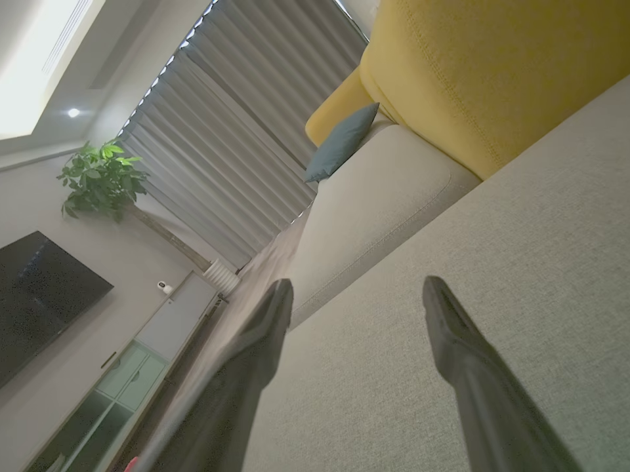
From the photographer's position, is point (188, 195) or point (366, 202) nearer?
point (366, 202)

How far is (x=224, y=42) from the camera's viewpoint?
11.630 feet

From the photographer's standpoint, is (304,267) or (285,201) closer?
(304,267)

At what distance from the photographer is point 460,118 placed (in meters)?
0.52

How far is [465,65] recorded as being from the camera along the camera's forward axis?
46.9 centimetres

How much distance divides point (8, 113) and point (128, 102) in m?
1.08

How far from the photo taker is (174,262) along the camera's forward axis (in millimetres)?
3731

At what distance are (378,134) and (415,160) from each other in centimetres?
81.6

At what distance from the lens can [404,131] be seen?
1.24 metres

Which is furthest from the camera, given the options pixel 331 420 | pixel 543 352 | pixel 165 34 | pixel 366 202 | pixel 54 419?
pixel 165 34

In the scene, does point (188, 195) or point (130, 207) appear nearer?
point (130, 207)

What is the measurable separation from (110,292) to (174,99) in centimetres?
216.6

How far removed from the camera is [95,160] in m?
3.38

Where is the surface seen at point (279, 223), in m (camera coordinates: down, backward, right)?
(-0.149, -4.239, -0.441)

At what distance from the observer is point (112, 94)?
3744mm

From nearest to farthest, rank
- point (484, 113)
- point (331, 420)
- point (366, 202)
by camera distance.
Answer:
point (331, 420) → point (484, 113) → point (366, 202)

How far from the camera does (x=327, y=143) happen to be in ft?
6.26

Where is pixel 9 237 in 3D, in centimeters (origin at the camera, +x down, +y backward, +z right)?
(1.7, -271.6, -238.1)

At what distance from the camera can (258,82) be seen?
3.66m

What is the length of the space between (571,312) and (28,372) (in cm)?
295.4

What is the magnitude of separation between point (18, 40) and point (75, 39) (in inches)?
15.23

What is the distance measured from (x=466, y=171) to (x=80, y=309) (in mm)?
2975

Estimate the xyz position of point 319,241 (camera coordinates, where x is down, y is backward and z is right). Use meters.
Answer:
(0.016, -0.884, 0.012)
